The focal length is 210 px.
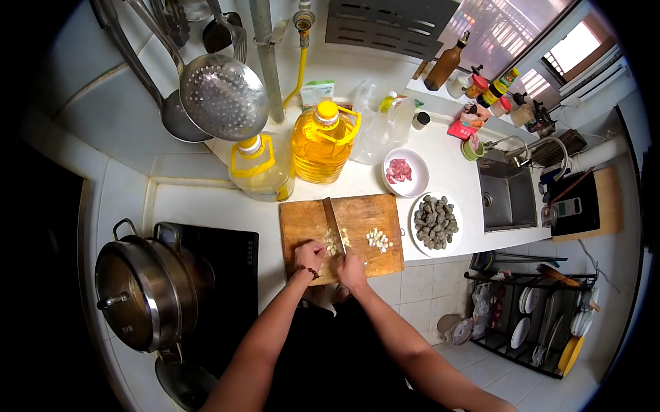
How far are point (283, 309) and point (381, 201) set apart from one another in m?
0.474

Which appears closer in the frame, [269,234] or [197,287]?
[197,287]

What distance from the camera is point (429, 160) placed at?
2.599ft

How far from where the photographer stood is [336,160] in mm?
523

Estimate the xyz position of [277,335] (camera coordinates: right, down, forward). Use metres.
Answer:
(-0.117, 0.272, 0.353)

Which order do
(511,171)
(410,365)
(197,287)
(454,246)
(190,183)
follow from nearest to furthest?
(410,365) → (197,287) → (190,183) → (454,246) → (511,171)

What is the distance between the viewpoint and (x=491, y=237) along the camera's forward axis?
756mm

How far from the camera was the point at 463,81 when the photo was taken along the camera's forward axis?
0.603 meters

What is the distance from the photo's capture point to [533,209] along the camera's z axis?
33.61 inches

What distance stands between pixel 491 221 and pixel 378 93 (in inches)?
39.56

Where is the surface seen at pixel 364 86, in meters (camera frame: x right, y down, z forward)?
(0.099, -0.391, 0.637)

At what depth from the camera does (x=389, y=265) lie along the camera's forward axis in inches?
26.69

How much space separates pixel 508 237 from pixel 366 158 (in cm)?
82.6

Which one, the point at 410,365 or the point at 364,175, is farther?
the point at 364,175

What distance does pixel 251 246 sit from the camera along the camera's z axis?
64.7cm

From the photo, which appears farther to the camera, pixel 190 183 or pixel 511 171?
pixel 511 171

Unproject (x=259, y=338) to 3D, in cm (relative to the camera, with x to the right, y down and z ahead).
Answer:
(-14.1, 25.6, 31.3)

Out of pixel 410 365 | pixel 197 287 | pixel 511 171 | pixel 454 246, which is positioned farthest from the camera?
pixel 511 171

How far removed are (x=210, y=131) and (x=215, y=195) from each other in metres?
0.473

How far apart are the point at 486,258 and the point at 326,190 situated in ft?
5.269

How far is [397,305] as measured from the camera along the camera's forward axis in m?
1.435

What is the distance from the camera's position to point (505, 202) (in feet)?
3.497

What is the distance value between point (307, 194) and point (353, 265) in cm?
29.3
